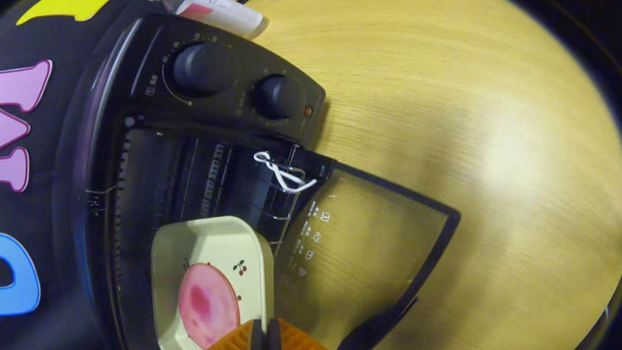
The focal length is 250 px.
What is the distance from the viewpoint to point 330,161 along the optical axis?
19.9 cm

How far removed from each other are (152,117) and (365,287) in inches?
8.93

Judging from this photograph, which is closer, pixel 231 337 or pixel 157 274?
pixel 231 337

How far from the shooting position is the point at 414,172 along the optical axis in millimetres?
203

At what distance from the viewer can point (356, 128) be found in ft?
0.771

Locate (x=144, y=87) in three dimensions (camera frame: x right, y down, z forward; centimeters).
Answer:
(-8.0, -5.7, 10.3)

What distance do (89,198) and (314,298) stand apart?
232mm

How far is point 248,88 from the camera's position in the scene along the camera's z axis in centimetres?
15.7

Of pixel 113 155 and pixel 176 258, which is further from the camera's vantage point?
pixel 176 258

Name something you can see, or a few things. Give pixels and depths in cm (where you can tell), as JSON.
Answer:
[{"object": "cream square plate", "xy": [214, 248]}, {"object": "wooden table", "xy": [481, 112]}, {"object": "white tube", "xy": [220, 8]}, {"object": "black toaster oven", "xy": [196, 129], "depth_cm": 14.1}]

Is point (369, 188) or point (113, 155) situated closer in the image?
point (113, 155)

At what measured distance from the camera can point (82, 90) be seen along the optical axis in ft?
1.263

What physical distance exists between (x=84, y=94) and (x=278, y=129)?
57.1 centimetres

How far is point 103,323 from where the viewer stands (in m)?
0.103

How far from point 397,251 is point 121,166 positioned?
214 mm

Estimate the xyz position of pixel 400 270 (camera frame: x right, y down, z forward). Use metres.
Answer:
(0.081, 0.089, 0.196)

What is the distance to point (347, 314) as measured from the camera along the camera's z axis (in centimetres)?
21.3

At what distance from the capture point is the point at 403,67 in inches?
8.30
